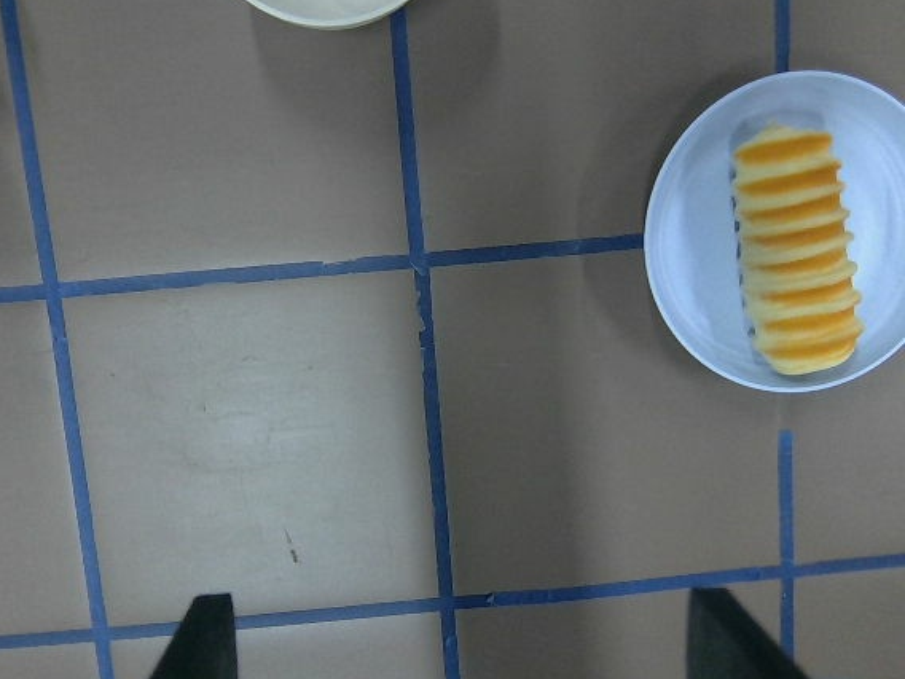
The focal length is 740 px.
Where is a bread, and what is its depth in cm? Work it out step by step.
Pixel: (800, 298)
Edge pixels: (781, 127), (810, 372)
Apparent size = √((810 − 781)² + (372 − 127)²) = 247 px
Physical size ≈ 15.3 cm
Depth = focal length × physical size ÷ apparent size = 740 × 15.3 ÷ 247 = 45.8 cm
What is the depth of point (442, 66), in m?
0.467
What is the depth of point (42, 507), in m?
0.500
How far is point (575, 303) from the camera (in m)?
0.491
